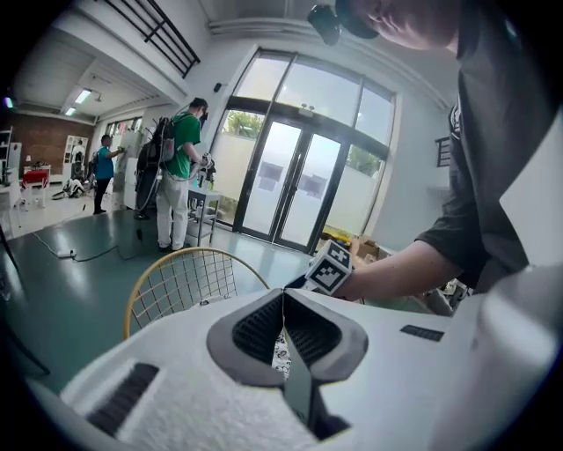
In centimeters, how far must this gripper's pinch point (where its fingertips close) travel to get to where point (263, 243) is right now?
238.6

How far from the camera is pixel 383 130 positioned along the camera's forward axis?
2.080m

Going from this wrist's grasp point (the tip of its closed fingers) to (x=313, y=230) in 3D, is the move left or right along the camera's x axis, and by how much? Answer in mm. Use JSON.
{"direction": "right", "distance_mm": 588}

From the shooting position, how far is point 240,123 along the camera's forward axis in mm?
2189

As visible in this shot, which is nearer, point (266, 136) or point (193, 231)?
point (193, 231)

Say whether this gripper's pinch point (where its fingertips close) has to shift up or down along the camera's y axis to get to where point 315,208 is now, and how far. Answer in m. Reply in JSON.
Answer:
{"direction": "up", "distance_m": 0.350}

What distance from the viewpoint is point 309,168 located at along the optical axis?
7.550ft

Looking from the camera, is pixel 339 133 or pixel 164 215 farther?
pixel 339 133

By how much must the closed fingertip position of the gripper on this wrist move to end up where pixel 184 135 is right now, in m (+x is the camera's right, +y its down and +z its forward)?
(-0.921, -0.884, 0.831)

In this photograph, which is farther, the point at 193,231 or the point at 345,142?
the point at 345,142

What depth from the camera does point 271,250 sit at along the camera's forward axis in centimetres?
226.9

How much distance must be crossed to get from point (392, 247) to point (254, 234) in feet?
9.232

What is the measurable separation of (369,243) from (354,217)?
663 millimetres

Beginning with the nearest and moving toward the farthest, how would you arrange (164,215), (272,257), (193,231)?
(164,215) < (193,231) < (272,257)

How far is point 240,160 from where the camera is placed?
2.333 meters

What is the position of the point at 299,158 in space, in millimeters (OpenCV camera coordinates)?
(313, -1197, 2262)

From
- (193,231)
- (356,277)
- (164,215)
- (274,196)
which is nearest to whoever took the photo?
(356,277)

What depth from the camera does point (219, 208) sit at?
8.280ft

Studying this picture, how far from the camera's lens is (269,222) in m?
2.526

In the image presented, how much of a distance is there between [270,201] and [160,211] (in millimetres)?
1727

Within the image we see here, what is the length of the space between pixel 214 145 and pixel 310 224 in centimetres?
248.0

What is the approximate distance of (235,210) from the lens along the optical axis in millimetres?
2522

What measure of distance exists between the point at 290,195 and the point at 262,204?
549mm

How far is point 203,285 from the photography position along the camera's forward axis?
3.567 ft

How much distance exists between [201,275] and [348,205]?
258.5 cm

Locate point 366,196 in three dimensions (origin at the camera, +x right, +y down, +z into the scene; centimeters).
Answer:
(166.5, -54.1, 236.5)

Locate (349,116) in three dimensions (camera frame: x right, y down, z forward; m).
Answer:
(1.346, -2.149, 2.071)
